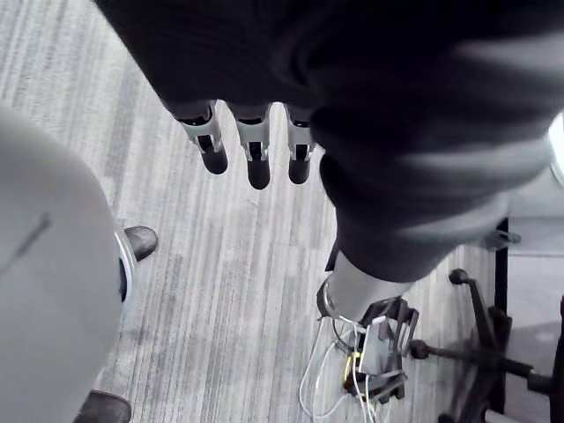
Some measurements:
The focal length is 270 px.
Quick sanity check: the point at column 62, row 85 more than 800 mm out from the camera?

no

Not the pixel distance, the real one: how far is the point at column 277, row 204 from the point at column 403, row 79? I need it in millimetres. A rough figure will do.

687 mm

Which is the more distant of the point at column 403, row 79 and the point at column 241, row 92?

the point at column 241, row 92

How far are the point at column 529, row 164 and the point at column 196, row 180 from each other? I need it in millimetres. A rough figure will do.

630 mm

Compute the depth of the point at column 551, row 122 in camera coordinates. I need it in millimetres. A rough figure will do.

81 mm

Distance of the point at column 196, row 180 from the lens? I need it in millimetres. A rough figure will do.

637 mm

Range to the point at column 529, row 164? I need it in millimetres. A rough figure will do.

89 mm

